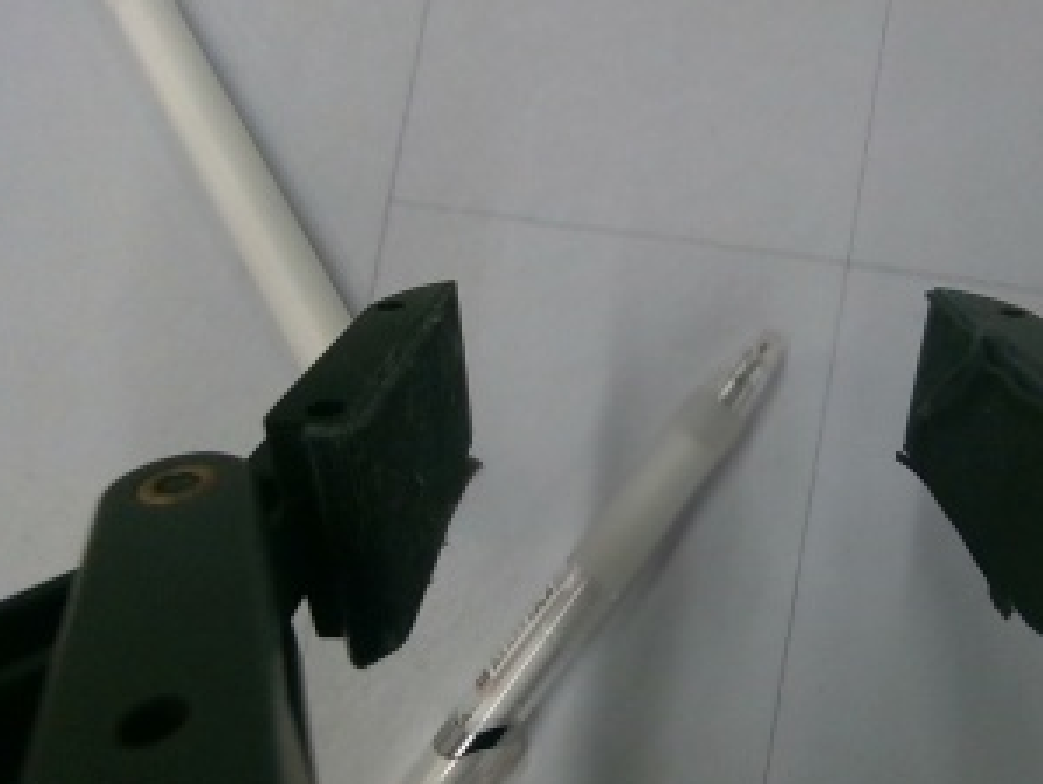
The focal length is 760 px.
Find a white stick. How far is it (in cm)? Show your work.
Pixel: (278, 253)
Edges: (205, 181), (257, 152)
Size in the image = √((257 - 205)² + (181 - 152)²) = 60 px
Physical size ≈ 1.2 cm
Distance from the camera = focal length × physical size / size in the image = 760 × 1.2 / 60 = 15.2 cm
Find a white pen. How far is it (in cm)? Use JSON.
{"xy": [474, 754], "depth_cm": 14.1}
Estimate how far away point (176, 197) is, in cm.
16.2
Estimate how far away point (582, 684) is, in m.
0.145
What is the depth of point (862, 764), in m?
0.137
